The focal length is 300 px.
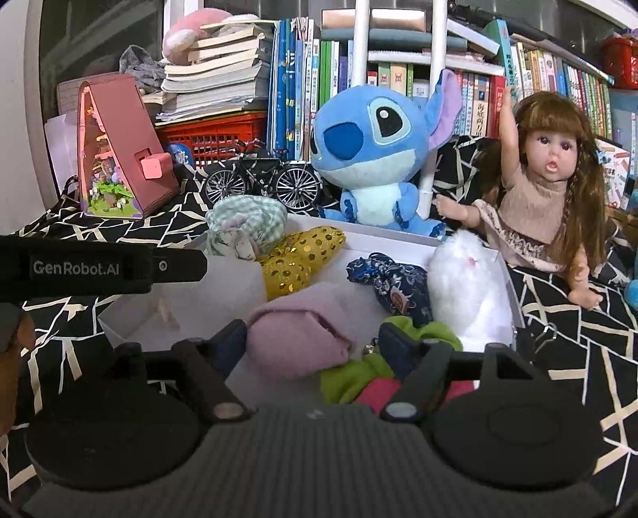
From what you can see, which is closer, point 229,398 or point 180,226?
point 229,398

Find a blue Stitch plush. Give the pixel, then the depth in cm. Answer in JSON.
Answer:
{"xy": [379, 159], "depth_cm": 29.6}

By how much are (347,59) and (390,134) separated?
0.201m

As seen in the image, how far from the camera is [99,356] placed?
0.190 m

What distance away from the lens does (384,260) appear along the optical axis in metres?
0.262

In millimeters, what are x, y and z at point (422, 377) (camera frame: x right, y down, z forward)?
(31, 35, 76)

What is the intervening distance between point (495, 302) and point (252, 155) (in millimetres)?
384

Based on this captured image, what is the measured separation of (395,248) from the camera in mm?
306

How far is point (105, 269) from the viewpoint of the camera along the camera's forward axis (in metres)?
0.089

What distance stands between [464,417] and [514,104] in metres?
0.370

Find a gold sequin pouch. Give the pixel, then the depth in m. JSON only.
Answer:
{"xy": [299, 259], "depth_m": 0.255}

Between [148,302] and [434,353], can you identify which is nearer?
[434,353]

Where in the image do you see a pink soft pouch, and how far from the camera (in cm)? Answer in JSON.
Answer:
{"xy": [299, 339], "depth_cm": 13.7}

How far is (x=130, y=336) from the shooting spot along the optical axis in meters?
0.206

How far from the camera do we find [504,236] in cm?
33.1

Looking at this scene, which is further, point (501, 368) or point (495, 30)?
point (495, 30)

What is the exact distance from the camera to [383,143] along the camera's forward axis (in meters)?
0.286

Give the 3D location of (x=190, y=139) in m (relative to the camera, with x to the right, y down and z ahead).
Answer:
(-0.226, -0.209, 0.475)

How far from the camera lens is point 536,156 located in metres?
0.253

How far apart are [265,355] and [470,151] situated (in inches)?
15.08

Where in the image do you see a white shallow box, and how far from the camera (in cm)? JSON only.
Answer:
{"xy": [507, 279], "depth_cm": 23.5}

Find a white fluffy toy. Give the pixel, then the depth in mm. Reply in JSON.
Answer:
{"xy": [467, 279], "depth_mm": 184}

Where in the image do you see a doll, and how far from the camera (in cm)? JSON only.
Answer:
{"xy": [550, 187], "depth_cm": 26.0}
